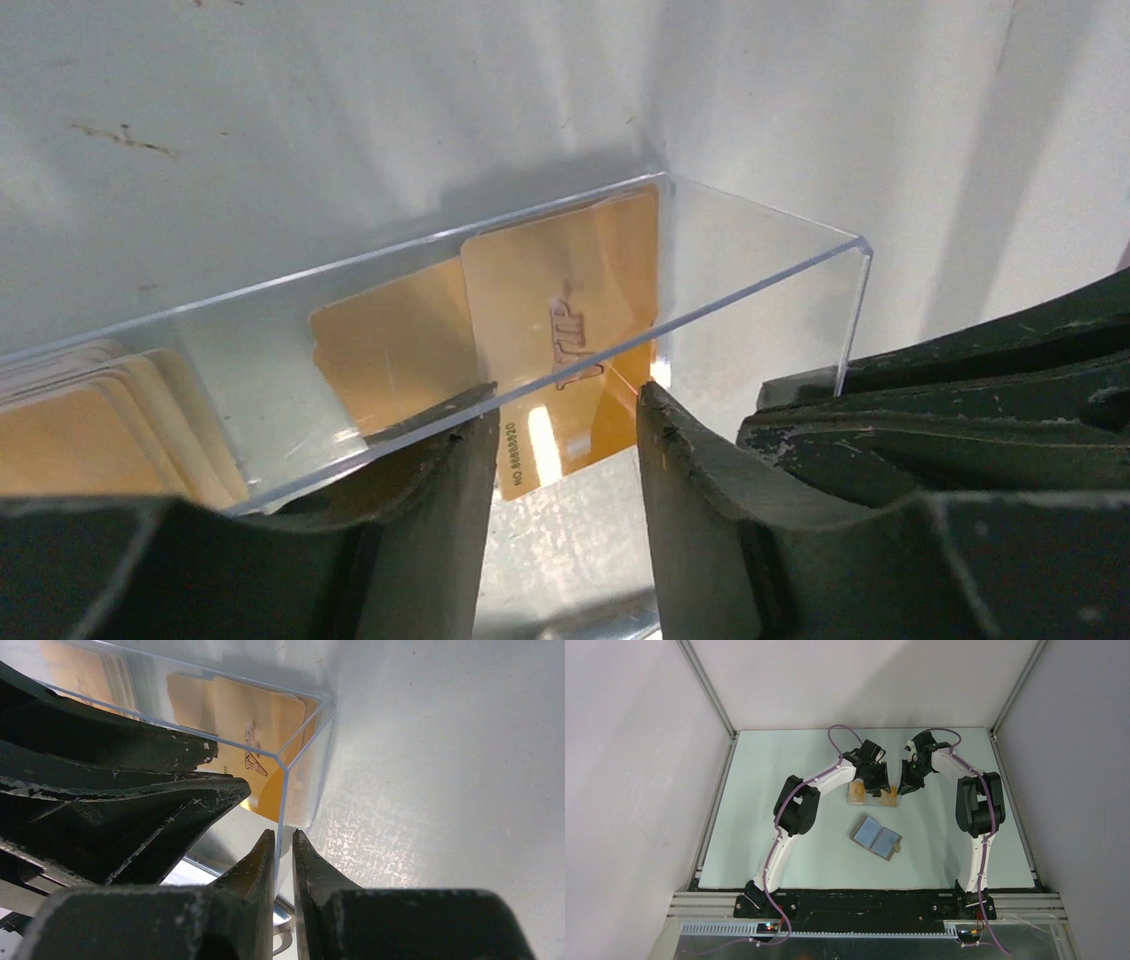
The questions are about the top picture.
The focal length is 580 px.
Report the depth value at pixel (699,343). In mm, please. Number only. 204
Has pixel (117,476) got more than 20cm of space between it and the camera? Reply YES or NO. NO.
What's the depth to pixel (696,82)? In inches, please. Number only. 6.0
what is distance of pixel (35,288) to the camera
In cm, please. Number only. 9.8
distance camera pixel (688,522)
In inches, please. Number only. 3.9
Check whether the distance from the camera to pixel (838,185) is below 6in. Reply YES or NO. NO.
